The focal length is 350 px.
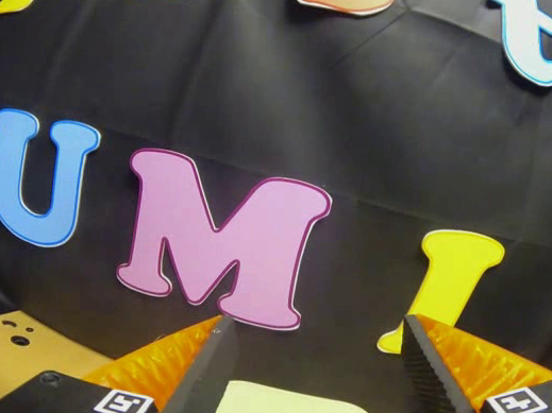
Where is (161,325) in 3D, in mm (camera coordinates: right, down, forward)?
(-231, 268, 609)

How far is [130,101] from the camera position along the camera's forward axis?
0.543 m

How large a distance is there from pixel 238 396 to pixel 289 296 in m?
0.217

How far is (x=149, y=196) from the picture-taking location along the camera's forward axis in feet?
1.821

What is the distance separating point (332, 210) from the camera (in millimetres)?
519

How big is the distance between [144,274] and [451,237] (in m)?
0.535

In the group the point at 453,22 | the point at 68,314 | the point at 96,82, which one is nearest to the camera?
the point at 453,22

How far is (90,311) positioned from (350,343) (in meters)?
0.541

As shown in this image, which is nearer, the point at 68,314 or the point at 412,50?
the point at 412,50

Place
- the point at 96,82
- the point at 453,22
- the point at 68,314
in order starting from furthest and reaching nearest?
the point at 68,314 > the point at 96,82 > the point at 453,22

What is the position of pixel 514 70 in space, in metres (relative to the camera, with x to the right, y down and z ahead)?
(0.427, -0.274, 0.456)

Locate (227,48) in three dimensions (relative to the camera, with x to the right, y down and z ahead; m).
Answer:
(-0.091, -0.302, 0.519)

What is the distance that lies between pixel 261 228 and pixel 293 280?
0.361 feet

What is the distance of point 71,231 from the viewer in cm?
58.1

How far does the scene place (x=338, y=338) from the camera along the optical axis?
1.827 ft

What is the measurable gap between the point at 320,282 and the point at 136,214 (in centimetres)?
34.0

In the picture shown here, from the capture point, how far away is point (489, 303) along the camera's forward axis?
50.1 cm

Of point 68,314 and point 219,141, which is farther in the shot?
point 68,314

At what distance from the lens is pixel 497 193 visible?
47.7 centimetres

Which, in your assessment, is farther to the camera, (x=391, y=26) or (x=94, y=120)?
(x=94, y=120)

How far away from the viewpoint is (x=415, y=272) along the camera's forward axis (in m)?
0.513

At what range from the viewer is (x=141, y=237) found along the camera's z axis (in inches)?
22.36

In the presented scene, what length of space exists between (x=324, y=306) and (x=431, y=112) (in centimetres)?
40.3
